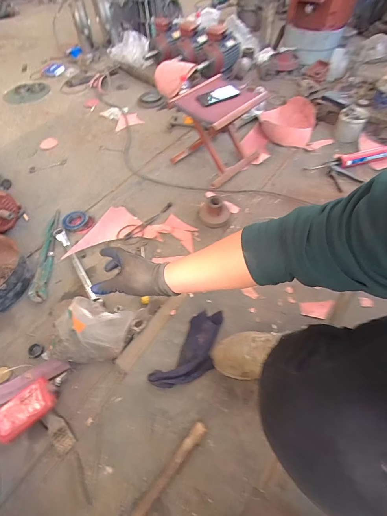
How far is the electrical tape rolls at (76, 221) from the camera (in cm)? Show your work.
Opposite edges: (61, 223), (94, 219)
Physical size: about 12.9 cm
Apparent size = sqrt((94 - 61)^2 + (223 - 219)^2) = 33 px
Focal length: about 270 px
Depth = focal length * physical size / apparent size = 270 * 12.9 / 33 = 105.5 cm
